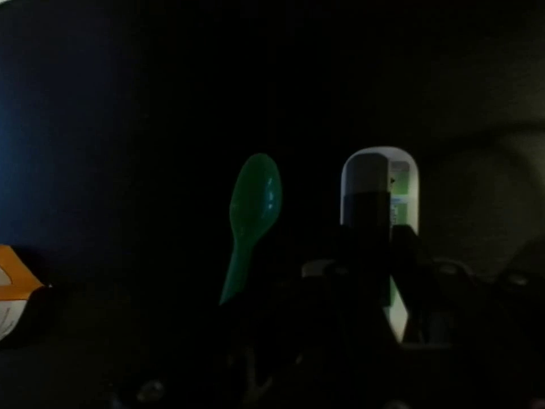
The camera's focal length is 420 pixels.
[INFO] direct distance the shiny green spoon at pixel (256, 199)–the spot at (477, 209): 4.9 inches.
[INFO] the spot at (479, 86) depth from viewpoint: 8.8 inches.
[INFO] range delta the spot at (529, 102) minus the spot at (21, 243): -4.5 inches.
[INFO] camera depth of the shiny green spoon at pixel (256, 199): 9.9 inches.
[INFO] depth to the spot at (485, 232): 8.1 inches.
